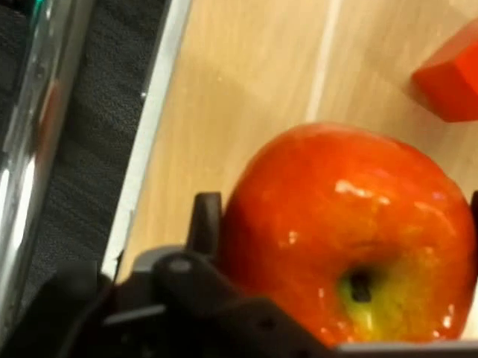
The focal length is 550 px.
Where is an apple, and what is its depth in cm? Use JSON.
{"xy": [348, 232], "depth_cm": 13.4}
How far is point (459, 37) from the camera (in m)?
0.218
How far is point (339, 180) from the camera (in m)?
0.137
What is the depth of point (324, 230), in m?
0.134
